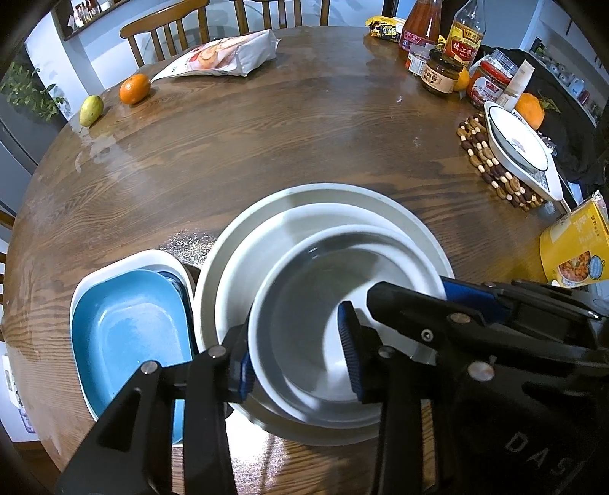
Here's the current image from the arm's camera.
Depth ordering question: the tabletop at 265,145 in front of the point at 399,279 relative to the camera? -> No.
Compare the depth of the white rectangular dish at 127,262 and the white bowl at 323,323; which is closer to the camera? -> The white bowl is nearer.
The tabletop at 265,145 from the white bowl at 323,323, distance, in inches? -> It comes to 7.4 inches.
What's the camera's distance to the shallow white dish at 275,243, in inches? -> Around 4.9 inches.
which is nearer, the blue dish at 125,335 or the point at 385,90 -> The blue dish at 125,335, it seems.
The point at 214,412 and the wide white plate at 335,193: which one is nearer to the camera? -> The point at 214,412 is closest.
